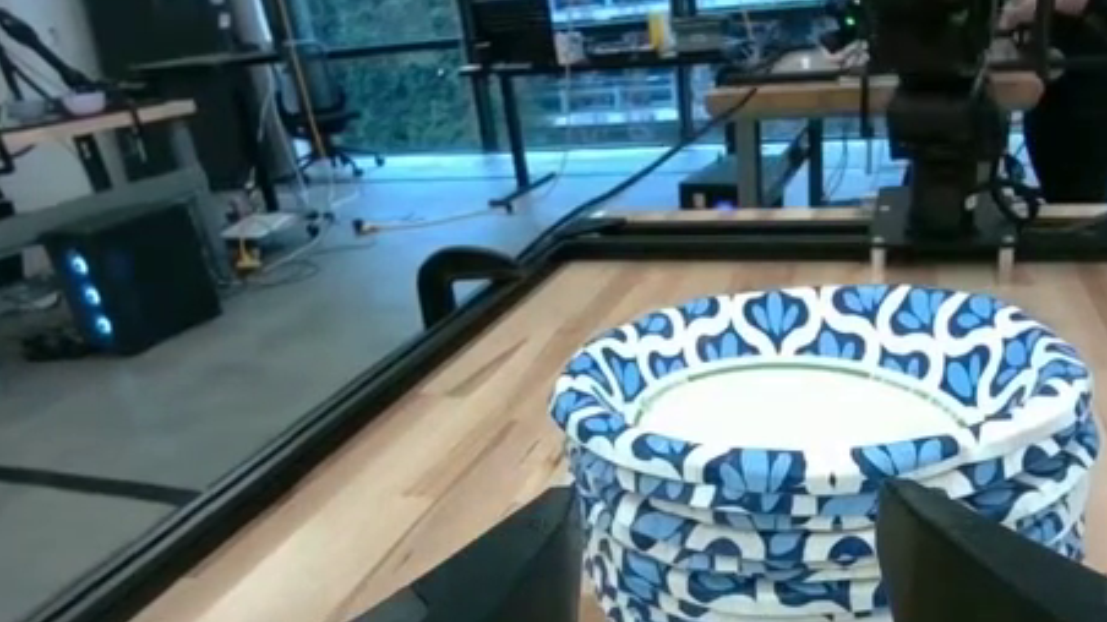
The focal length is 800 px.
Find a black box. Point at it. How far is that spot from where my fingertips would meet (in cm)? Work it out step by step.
Where the fingertips would meet: at (725, 520), depth ≈ 11.0 cm
Black box: at (131, 263), depth ≈ 304.1 cm
Ahead = object depth - fingertip depth = 304.1 - 11.0 = 293.1 cm
Right of the fingertips ≈ -202.5 cm
Down from the fingertips ≈ -47.8 cm
Distance = sqrt(ahead^2 + right^2 + down^2) = sqrt(293.1^2 + (-202.5)^2 + (-47.8)^2) = 359.4 cm
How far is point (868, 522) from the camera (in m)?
0.193
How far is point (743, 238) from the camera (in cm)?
77.5
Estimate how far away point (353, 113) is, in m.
4.323
